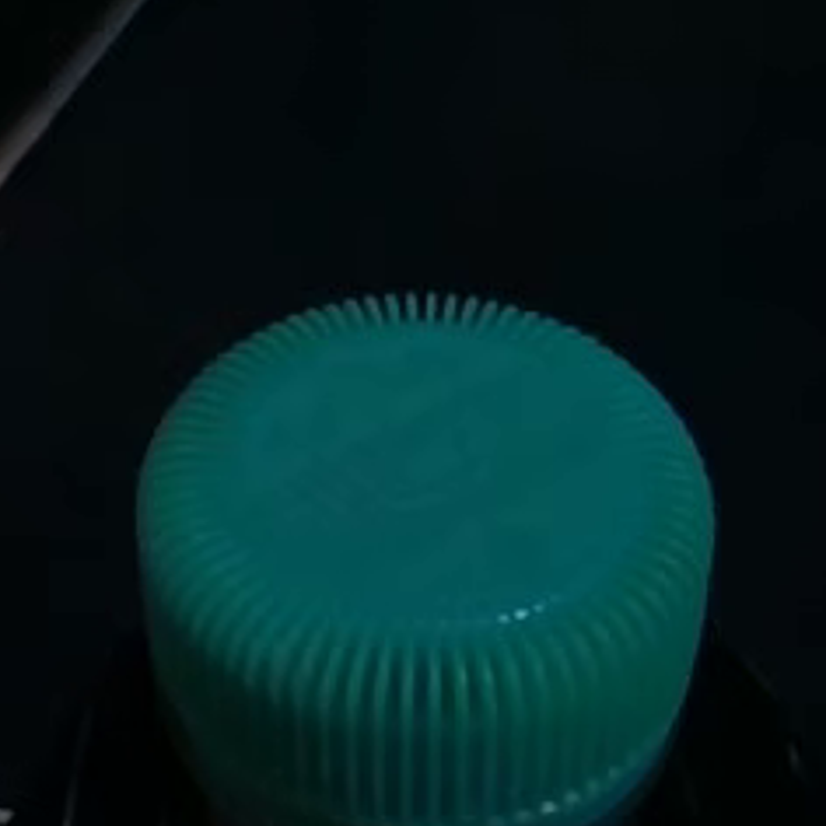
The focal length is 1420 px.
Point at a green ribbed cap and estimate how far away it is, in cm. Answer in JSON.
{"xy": [432, 523], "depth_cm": 7.0}
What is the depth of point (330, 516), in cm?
7.1
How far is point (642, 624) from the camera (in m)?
0.067
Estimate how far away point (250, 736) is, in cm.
6.9
